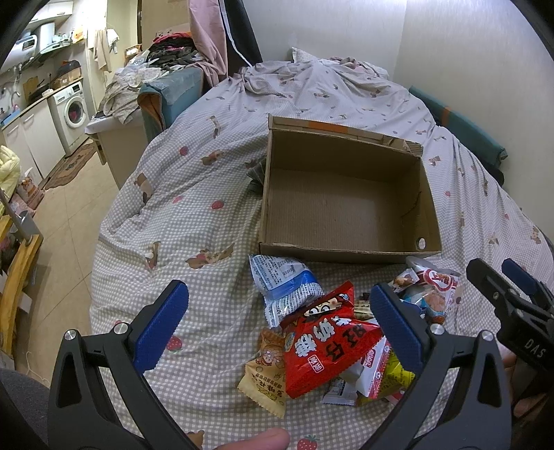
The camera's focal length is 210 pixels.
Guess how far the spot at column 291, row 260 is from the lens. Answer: 25.9 cm.
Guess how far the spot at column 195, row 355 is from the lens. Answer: 20.8 cm.
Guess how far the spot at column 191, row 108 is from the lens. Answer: 52.2 cm.
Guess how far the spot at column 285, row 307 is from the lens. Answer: 22.1 cm.
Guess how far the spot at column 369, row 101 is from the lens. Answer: 101.1 cm.
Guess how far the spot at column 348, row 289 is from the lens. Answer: 21.6 cm.
